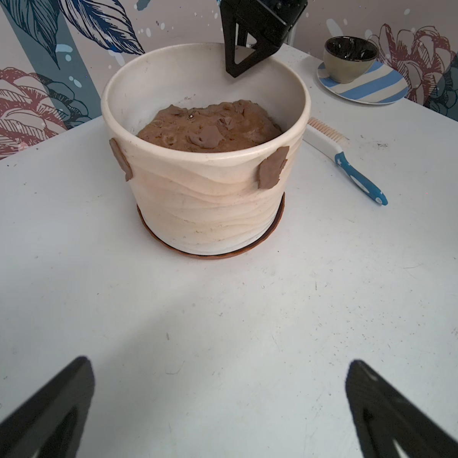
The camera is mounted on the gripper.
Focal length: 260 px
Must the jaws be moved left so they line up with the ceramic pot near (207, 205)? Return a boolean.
true
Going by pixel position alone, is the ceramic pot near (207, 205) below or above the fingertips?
above
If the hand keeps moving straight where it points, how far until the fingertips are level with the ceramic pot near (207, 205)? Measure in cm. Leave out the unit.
15.5
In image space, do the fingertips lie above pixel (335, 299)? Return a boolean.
false
